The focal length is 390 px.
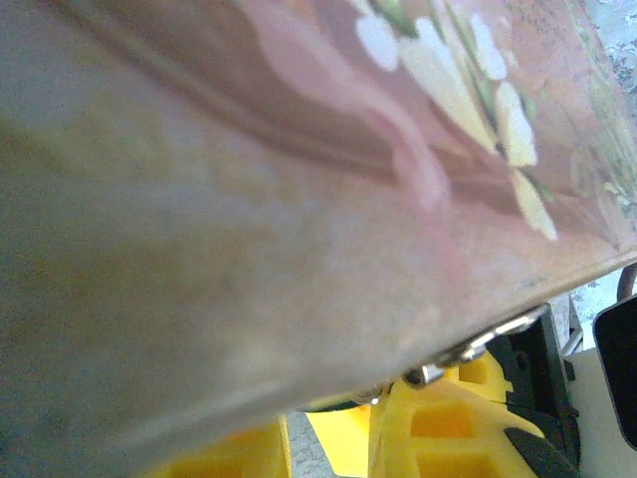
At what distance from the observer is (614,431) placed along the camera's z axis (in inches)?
5.00

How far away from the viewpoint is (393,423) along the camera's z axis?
6.9 cm

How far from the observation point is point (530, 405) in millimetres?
133

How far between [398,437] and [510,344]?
9.8 cm

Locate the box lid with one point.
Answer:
[300,179]

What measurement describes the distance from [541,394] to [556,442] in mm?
15

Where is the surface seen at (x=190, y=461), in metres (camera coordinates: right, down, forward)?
(-0.019, 0.032, 0.055)

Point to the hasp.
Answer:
(476,345)

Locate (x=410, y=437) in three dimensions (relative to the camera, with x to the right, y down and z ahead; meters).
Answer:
(0.014, 0.032, 0.063)

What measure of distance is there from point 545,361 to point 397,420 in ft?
0.329

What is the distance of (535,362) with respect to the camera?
0.467ft

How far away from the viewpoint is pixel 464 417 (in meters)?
0.065

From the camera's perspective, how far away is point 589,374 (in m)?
0.141

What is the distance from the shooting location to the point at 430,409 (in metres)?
0.069

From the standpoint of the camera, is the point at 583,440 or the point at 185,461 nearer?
the point at 185,461

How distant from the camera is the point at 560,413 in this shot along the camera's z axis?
0.437 ft

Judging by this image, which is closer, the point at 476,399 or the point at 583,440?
the point at 476,399
